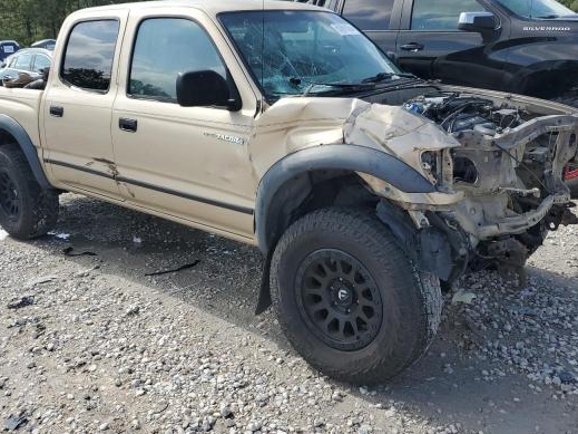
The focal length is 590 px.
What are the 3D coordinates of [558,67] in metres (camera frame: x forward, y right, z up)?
(5.51, 2.50, 1.38)

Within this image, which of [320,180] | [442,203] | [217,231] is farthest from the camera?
[217,231]

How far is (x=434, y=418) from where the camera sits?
277 cm

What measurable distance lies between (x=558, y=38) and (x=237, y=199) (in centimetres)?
382

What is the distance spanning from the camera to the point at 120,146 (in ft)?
12.9

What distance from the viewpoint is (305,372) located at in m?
3.14

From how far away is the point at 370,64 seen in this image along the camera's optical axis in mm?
3883

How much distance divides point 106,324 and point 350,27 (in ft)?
8.57

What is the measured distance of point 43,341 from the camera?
3498 mm

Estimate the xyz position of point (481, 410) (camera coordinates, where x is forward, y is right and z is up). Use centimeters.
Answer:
(283, 90, -90)

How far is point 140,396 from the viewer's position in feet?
9.71

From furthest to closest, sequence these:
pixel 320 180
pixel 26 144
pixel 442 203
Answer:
pixel 26 144, pixel 320 180, pixel 442 203

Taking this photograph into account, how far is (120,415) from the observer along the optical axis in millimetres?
2824

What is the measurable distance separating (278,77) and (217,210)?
86 centimetres

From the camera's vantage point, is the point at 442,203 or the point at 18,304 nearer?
the point at 442,203

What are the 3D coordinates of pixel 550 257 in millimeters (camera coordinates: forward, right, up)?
(4534, 1974, -301)

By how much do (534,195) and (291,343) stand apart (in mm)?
1538

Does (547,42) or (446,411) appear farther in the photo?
(547,42)

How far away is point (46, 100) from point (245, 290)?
7.09 ft

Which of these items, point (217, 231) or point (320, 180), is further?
point (217, 231)

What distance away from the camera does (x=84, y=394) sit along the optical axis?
2.98 m

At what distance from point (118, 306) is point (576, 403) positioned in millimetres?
2711

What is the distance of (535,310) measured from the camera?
3.70 m
